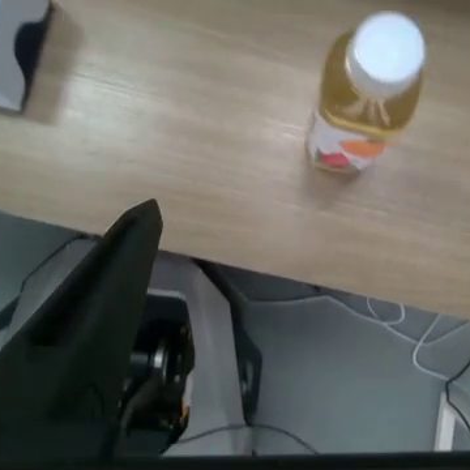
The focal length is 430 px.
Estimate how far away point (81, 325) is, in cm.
7.7
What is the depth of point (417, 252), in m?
0.39
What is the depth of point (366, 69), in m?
0.22
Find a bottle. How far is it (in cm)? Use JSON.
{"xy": [370, 90], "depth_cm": 23.5}
